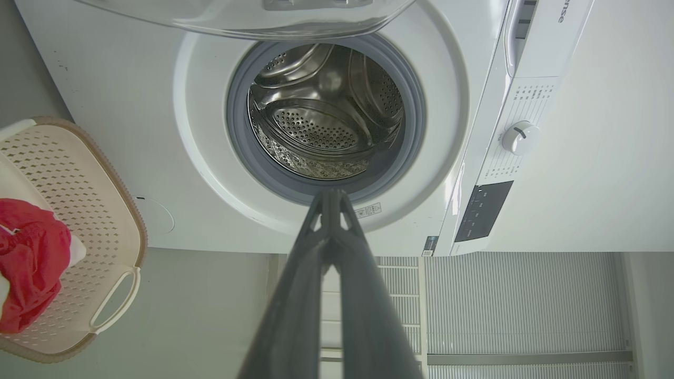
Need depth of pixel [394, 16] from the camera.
35.6 centimetres.
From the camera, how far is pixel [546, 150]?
47.5 centimetres.
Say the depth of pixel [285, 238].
57.7 centimetres.
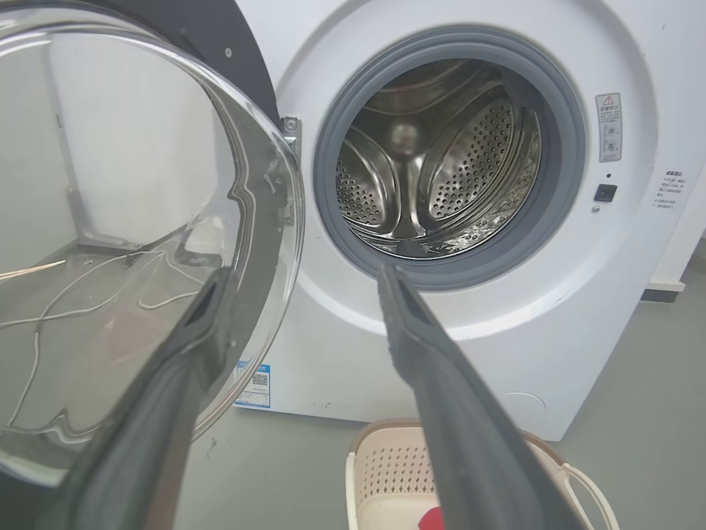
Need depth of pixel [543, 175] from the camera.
50.6 centimetres.
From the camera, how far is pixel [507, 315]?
57.5 centimetres.
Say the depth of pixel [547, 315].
55.8 centimetres.
